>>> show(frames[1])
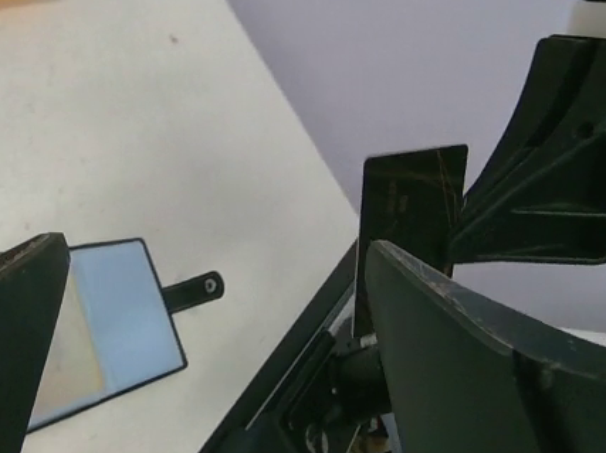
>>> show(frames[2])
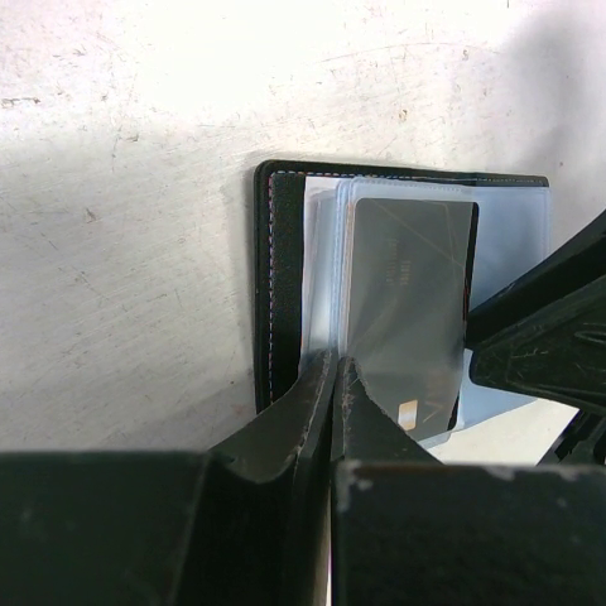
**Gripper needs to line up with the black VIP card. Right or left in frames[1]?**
right

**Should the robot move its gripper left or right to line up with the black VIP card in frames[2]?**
right

